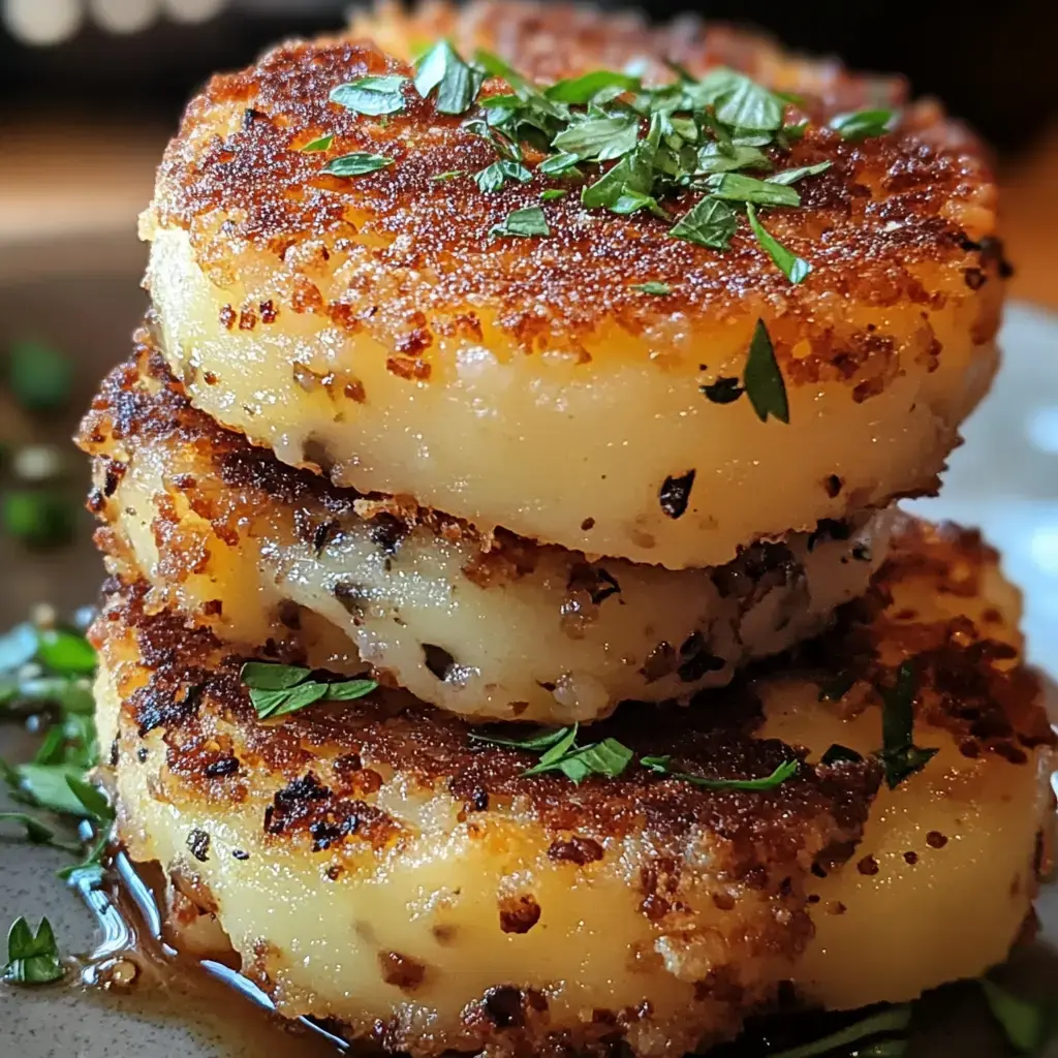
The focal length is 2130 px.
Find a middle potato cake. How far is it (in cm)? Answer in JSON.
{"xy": [436, 576], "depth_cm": 18.6}
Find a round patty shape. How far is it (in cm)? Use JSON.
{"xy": [573, 312], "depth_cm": 17.3}
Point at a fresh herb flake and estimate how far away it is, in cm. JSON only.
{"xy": [721, 784], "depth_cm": 18.4}
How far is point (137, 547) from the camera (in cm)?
20.3
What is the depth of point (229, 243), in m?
0.183
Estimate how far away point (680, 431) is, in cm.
17.4
